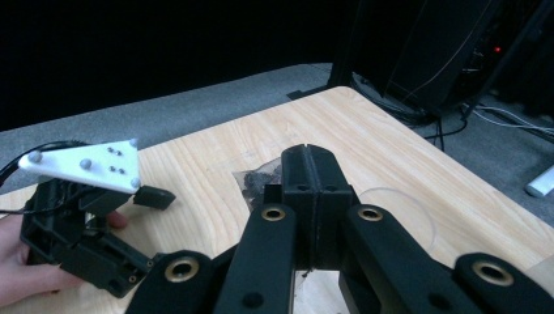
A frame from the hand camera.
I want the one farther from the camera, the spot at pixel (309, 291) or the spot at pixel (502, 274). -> The spot at pixel (309, 291).
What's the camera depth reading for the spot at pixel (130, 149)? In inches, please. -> About 9.4 inches.
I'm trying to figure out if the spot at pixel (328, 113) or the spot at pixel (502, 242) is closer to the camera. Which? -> The spot at pixel (502, 242).
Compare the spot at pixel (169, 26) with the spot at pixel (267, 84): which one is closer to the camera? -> The spot at pixel (169, 26).
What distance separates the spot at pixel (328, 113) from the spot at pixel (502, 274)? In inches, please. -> About 18.4 inches.
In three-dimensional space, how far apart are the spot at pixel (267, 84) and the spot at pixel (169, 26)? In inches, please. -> About 30.7 inches.
